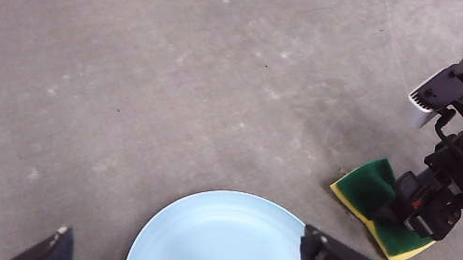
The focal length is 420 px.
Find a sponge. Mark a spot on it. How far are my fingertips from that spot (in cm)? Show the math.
Where the fingertips would meet: at (187, 240), depth ≈ 13.3 cm
Sponge: at (364, 189), depth ≈ 45.1 cm
Forward = object depth - fingertip depth = 45.1 - 13.3 = 31.8 cm
Right of the fingertips ≈ 18.9 cm
Down from the fingertips ≈ 1.0 cm
Total distance = sqrt(forward^2 + right^2 + down^2) = sqrt(31.8^2 + 18.9^2 + 1.0^2) = 37.0 cm
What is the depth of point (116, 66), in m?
0.582
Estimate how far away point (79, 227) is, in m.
0.431
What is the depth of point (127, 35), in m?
0.623
